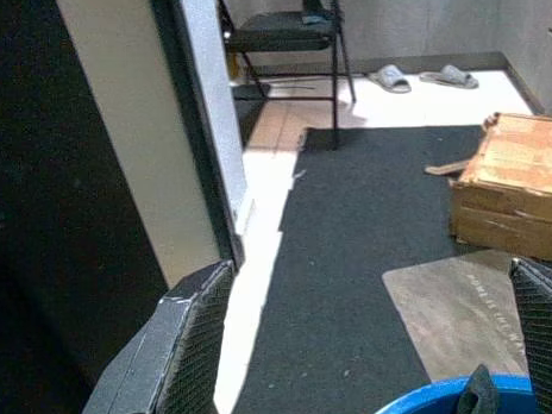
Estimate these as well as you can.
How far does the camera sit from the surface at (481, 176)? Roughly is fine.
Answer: Looks like 111 cm.
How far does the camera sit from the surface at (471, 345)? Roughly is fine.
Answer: Looks like 97 cm.
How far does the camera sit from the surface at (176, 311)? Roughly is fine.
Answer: Looks like 9 cm.
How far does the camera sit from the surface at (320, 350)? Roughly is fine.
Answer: Looks like 102 cm.
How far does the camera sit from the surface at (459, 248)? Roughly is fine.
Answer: Looks like 121 cm.
